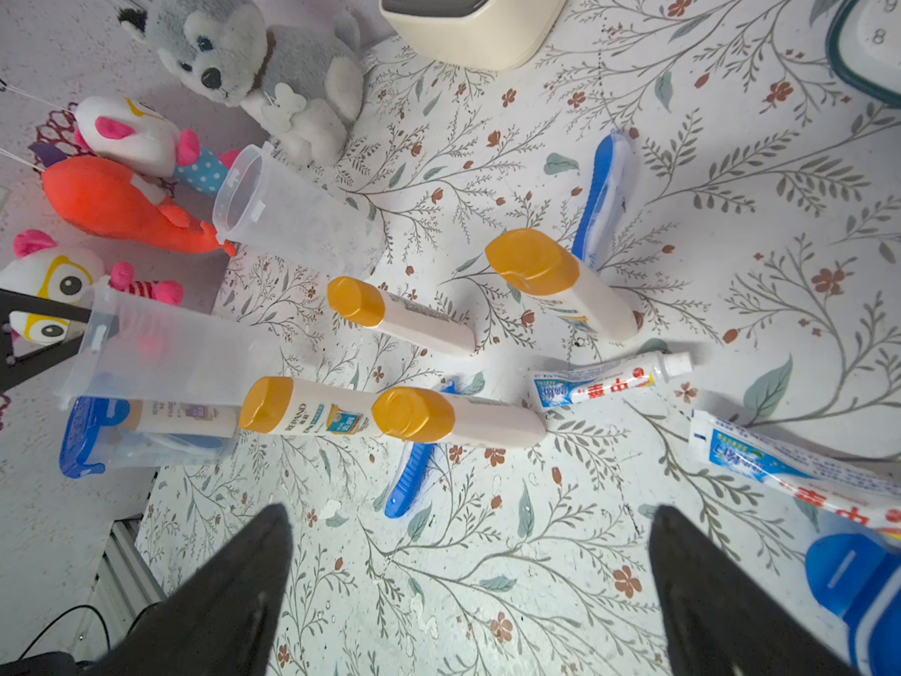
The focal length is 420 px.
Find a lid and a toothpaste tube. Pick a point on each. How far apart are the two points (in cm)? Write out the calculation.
Lid: pixel (531, 261), depth: about 18.2 cm
Toothpaste tube: pixel (852, 492), depth: about 17.7 cm
Gap across the image: about 16.4 cm
Depth gap = 18.2 - 17.7 = 0.5 cm
Total distance = sqrt(gap across the image^2 + depth gap^2) = sqrt(16.4^2 + 0.5^2) = 16.4 cm
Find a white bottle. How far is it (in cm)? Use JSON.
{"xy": [365, 305], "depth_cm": 24.9}
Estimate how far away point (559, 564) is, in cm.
25.5
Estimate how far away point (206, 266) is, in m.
0.678
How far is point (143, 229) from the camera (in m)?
0.594
